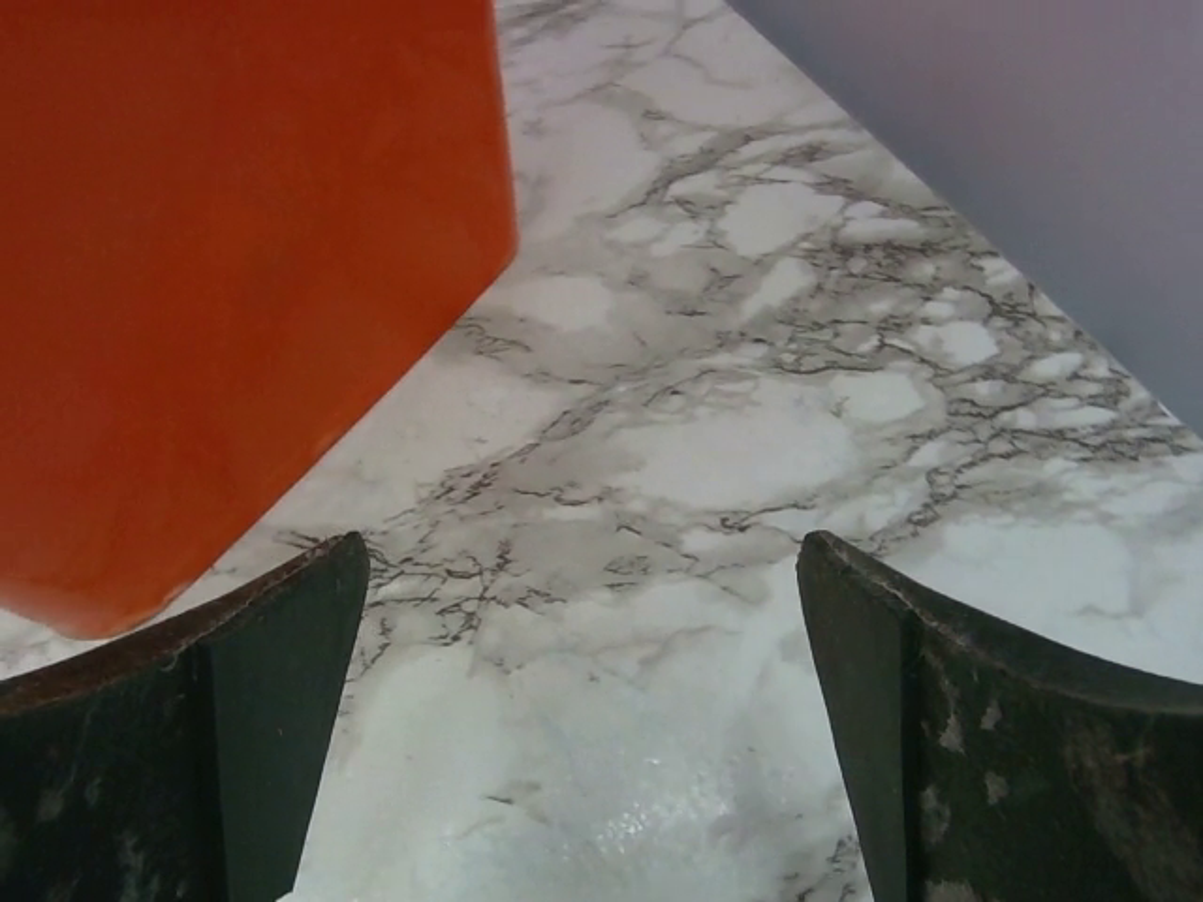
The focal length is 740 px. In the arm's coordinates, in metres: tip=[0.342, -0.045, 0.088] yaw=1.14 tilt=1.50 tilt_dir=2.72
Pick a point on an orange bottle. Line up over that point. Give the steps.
Orange bottle: at (256, 192)
Going straight down, the gripper lands at: (604, 682)
Offset right in the picture ≈ -0.083 m
Offset up in the picture ≈ 0.094 m
Picture right, in the arm's axes = (cos(yaw), sin(yaw)) = (cos(1.14), sin(1.14)) = (0.418, 0.909)
Picture up, in the arm's axes = (-sin(yaw), cos(yaw)) = (-0.909, 0.418)
Move = offset right * picture right + offset up * picture up = -0.083 * (0.418, 0.909) + 0.094 * (-0.909, 0.418) = (-0.120, -0.036) m
New position = tip + move = (0.342, -0.045) + (-0.120, -0.036) = (0.222, -0.081) m
Distance to move = sqrt((-0.120)^2 + (-0.036)^2) = 0.125 m
Lined up before moving (within 0.02 m)? 0.125 >= 0.02, so no
